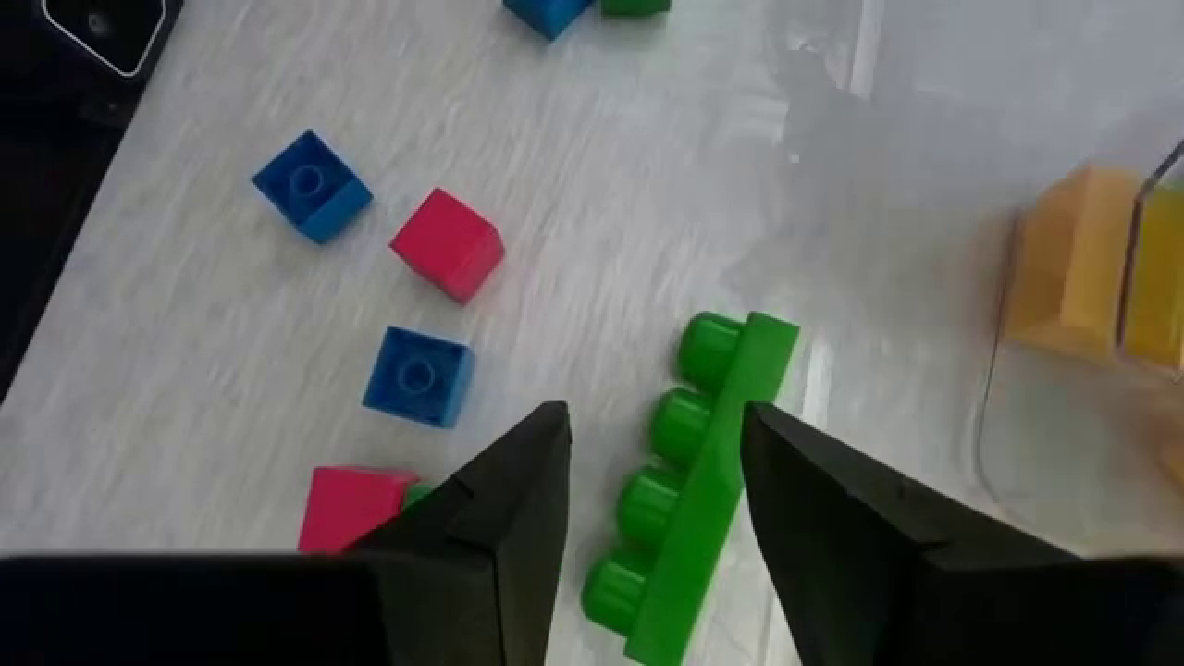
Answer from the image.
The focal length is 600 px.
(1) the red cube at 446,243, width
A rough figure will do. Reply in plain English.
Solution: Probably around 0.04m.
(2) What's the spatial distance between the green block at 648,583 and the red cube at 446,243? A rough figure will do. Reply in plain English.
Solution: Just about 0.14m.
